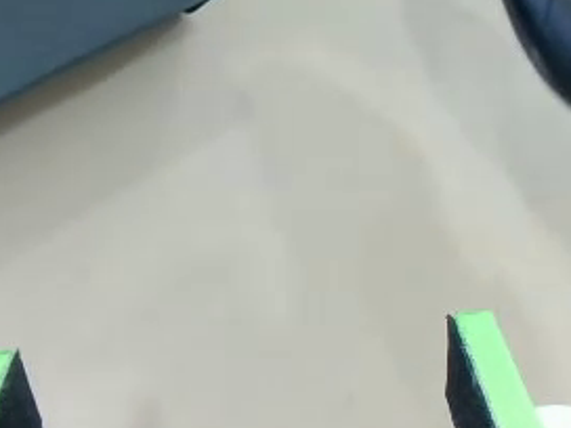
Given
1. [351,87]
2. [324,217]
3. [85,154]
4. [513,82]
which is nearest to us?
[85,154]

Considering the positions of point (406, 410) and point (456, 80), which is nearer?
point (406, 410)

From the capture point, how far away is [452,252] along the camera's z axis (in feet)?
1.68

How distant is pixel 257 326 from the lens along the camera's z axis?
0.45 m

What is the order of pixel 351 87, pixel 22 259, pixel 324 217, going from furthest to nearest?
pixel 351 87, pixel 324 217, pixel 22 259

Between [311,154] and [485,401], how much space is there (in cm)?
38.9

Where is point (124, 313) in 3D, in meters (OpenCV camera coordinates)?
(-0.090, 0.058, 0.426)

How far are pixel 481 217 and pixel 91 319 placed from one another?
276 mm

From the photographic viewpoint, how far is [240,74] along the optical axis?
0.50 meters

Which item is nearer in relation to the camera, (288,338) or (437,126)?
(288,338)

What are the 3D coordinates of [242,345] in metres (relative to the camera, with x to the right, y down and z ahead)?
(-0.025, 0.077, 0.444)

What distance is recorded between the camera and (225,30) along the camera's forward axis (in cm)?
50.3

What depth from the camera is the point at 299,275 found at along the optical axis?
46.8 cm

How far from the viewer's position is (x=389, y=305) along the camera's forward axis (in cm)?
48.4

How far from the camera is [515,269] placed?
524 mm

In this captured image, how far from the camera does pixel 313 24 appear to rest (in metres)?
0.53

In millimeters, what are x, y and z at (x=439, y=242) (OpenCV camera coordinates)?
(104, 20, 510)

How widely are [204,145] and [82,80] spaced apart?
8.7 centimetres

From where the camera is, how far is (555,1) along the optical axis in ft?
1.40

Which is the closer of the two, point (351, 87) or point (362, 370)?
point (362, 370)

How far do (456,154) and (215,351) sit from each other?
0.23 meters

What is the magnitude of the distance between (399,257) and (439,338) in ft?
0.20

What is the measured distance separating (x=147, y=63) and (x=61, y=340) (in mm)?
184
